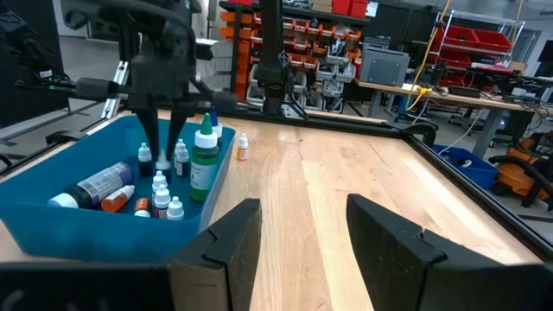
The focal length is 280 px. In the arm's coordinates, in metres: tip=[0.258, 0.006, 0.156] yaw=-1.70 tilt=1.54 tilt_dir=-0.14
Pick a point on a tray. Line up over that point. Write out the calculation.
Tray: pixel (52, 225)
Spot straight below the gripper: below the image
Gap right in the image ~ -0.186 m
Gap up in the image ~ 0.097 m
Image right, in the arm's axes = (cos(yaw), sin(yaw)) = (cos(-1.70), sin(-1.70)) = (-0.129, -0.992)
Image up, in the arm's axes = (-sin(yaw), cos(yaw)) = (0.992, -0.129)
Move = gap right * image right + gap up * image up = -0.186 * (-0.129, -0.992) + 0.097 * (0.992, -0.129) = (0.120, 0.172) m
New position = tip + move = (0.258, 0.006) + (0.120, 0.172) = (0.378, 0.178) m
Length of the move = sqrt(0.120**2 + 0.172**2) = 0.210 m
Lined up before moving (within 0.02 m)? 0.210 >= 0.02, so no
